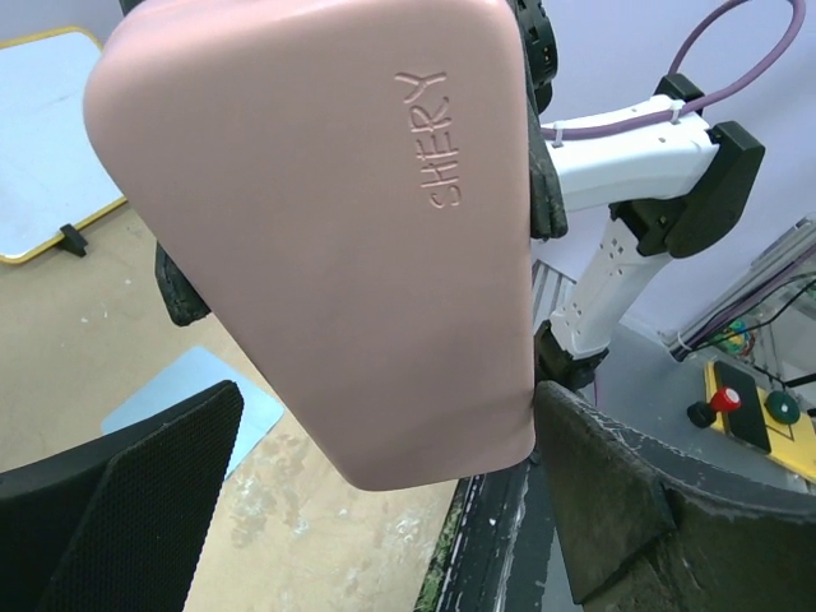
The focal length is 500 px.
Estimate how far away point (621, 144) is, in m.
0.33
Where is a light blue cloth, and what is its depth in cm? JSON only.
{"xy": [196, 370], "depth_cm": 57.0}
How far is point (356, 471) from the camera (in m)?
0.16
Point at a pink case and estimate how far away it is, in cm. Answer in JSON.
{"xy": [321, 153], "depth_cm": 8.0}
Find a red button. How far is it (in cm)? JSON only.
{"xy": [727, 400], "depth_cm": 78.0}
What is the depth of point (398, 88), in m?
0.07
